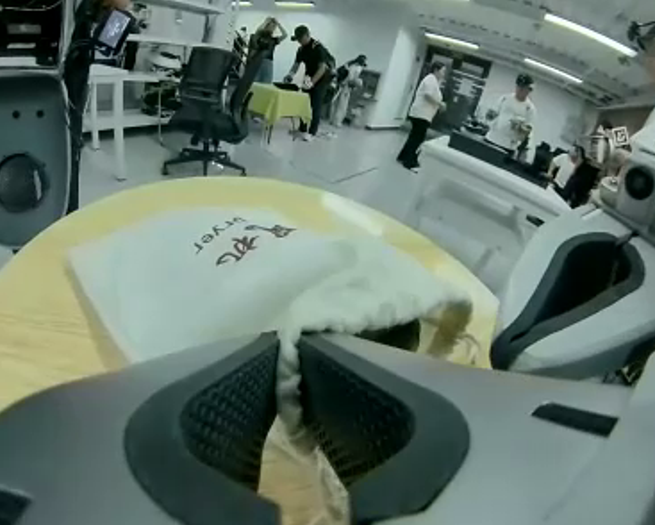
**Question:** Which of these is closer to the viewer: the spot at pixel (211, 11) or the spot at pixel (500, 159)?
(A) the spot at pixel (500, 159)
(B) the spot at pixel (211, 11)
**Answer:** A

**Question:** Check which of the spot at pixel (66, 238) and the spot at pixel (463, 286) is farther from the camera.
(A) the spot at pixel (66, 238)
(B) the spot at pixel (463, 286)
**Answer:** B

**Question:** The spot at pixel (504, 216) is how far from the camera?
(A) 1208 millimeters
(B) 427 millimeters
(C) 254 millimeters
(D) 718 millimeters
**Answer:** A

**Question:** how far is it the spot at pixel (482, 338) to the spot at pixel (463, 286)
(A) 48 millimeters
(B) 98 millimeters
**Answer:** B

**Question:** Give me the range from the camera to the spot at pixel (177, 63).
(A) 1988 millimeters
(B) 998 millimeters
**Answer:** A

